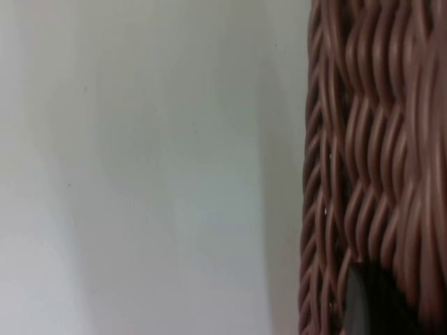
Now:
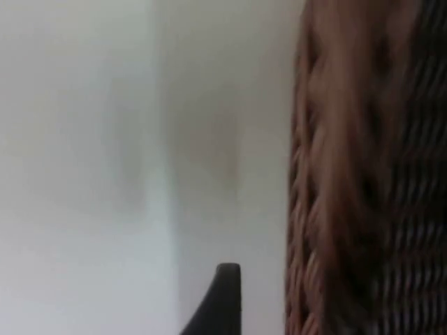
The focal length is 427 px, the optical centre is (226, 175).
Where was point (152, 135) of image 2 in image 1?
[54, 247]
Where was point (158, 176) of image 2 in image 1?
[63, 279]
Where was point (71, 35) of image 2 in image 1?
out of view
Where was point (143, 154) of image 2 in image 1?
[48, 263]
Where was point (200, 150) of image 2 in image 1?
[98, 252]
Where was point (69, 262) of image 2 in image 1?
out of view
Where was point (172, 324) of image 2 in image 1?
out of view
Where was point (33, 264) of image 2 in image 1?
out of view
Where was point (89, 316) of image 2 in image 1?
out of view
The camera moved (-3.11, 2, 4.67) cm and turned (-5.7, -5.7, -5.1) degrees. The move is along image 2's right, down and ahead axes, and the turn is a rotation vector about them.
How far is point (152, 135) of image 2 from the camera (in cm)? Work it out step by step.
In image 1: (54, 247)
Lens distortion: small
With the camera's turn undone = (54, 247) rotated by (5.7, 5.7, 5.1) degrees = (99, 189)
Parallax in y = 189 - 135 = 54 px
Pixels from centre = 189 - 175 = 14 px
Depth = (focal length * move down - pixels from centre * move ahead) / parallax = (427 * 2 - 14 * 4.67) / 54 = (854 - 65.38) / 54 = 788.62 / 54 = 14.6 cm
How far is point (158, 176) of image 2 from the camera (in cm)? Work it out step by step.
In image 1: (63, 279)
Lens distortion: small
With the camera's turn undone = (63, 279) rotated by (5.7, 5.7, 5.1) degrees = (106, 220)
Parallax in x = 106 - 158 = -52 px
Pixels from centre = 106 - 226 = -120 px
Depth = (focal length * move right - pixels from centre * move ahead) / parallax = (427 * (-3.11) - (-120) * 4.67) / (-52) = (-1327.97 - (-560.4)) / (-52) = -767.57 / (-52) = 14.8 cm
